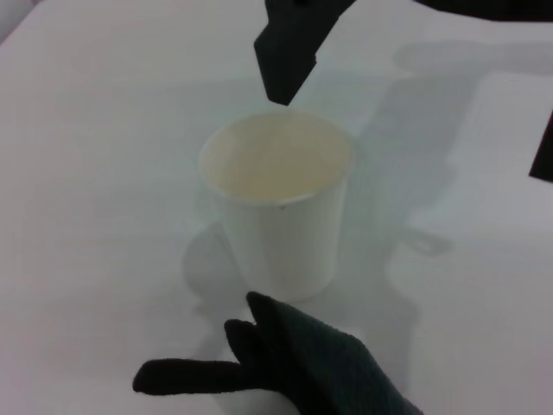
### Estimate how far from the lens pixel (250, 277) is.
approx. 27.9cm

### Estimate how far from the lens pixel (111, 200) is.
approx. 35.8cm

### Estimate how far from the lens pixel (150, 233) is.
approx. 33.1cm

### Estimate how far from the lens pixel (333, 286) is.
approx. 28.9cm

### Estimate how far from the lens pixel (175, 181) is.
approx. 36.7cm

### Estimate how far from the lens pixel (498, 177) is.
approx. 34.5cm

